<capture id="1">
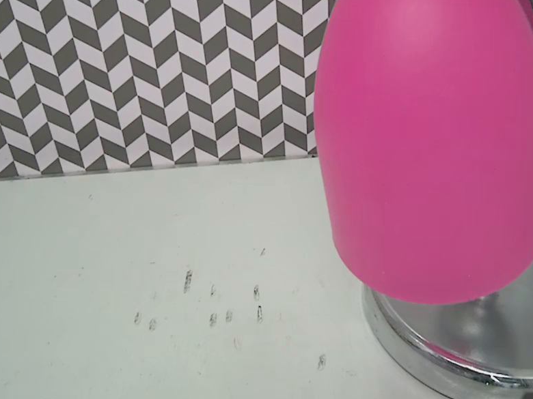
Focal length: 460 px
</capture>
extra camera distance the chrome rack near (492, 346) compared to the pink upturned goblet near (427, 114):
13 centimetres
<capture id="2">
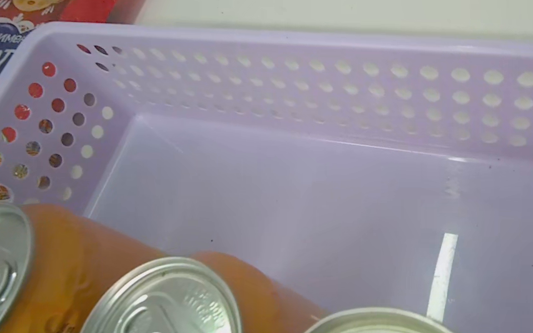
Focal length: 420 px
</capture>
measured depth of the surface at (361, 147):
26 centimetres
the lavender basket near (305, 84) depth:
23 centimetres
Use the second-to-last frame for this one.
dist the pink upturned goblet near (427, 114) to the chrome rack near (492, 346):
18 centimetres
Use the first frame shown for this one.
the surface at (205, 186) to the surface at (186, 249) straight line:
8 centimetres
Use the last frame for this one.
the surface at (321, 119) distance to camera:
25 centimetres
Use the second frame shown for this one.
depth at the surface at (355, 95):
22 centimetres
